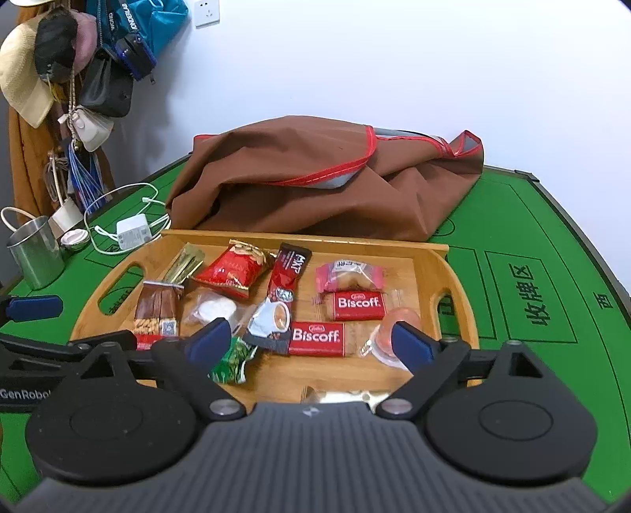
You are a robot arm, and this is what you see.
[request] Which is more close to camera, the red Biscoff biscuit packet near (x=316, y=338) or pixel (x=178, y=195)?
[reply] the red Biscoff biscuit packet near (x=316, y=338)
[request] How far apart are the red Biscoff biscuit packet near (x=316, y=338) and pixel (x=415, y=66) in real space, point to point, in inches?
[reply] 26.3 inches
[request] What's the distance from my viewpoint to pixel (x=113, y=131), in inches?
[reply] 36.3 inches
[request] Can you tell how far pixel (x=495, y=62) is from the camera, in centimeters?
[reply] 49.7 centimeters
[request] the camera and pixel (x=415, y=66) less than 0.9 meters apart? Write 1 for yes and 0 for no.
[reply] 1
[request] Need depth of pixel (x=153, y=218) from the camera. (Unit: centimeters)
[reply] 47.5 centimeters
